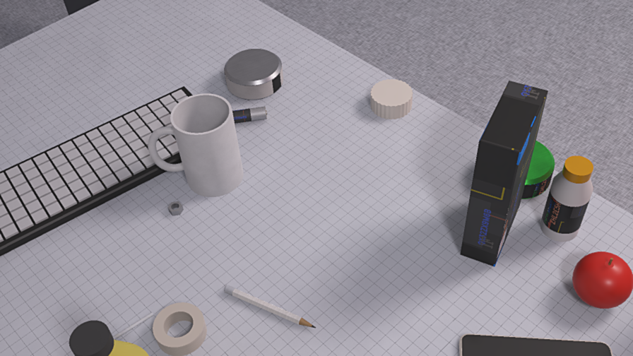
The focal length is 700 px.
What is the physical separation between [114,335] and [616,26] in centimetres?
209.6

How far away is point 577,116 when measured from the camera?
204.6 centimetres

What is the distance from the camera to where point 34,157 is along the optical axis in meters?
0.94

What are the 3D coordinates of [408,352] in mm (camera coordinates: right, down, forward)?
(97, 183, 734)

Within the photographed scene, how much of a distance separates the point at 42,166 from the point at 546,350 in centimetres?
66.2

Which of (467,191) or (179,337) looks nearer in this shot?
(179,337)

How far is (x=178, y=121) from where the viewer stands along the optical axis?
0.86 metres

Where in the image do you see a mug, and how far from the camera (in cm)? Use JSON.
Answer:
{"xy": [204, 150], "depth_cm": 83.6}

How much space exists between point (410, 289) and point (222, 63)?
0.49 metres

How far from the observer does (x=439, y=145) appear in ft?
3.08

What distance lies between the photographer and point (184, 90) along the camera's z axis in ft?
3.36

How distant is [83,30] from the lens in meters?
1.17

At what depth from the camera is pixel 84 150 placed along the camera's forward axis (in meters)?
0.94

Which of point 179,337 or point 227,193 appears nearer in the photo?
point 179,337

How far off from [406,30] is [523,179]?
5.476 feet

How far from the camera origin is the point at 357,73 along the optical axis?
105.3cm

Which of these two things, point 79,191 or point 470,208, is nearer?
point 470,208

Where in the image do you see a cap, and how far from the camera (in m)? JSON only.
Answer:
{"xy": [391, 99], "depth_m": 0.972}

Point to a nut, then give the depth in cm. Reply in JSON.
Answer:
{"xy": [174, 205], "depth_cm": 88.5}

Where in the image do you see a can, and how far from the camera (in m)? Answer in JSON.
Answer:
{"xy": [253, 74], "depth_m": 1.007}

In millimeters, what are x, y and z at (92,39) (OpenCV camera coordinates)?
(-367, -227, 1147)
